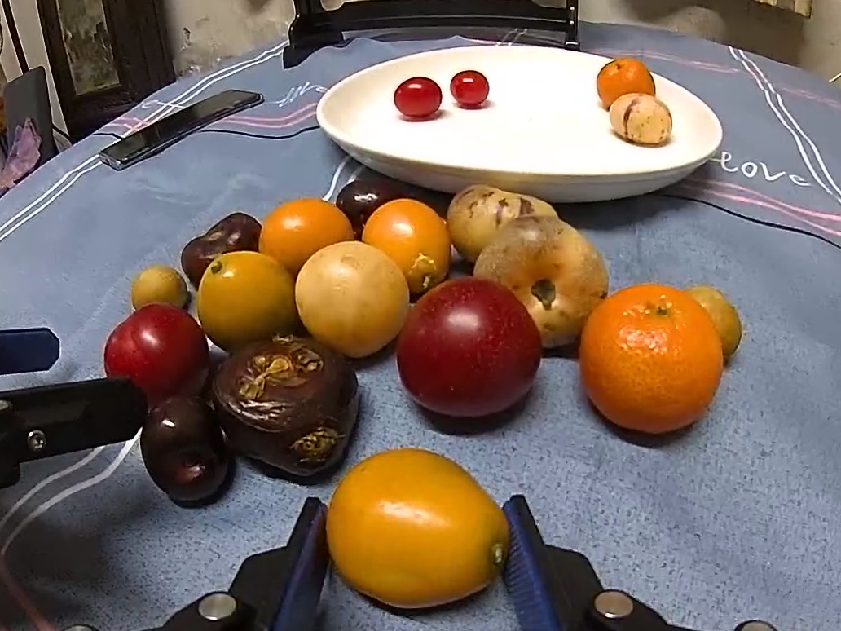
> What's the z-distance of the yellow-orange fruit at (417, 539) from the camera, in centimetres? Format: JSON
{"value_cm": 10.0}
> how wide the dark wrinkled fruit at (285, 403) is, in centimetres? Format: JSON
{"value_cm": 4.4}
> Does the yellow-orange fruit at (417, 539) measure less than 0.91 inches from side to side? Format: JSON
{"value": false}
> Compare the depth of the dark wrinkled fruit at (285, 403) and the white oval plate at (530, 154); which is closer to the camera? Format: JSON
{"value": "dark wrinkled fruit"}
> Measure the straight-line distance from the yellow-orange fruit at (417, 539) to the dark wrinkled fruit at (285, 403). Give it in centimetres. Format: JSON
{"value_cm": 5.7}
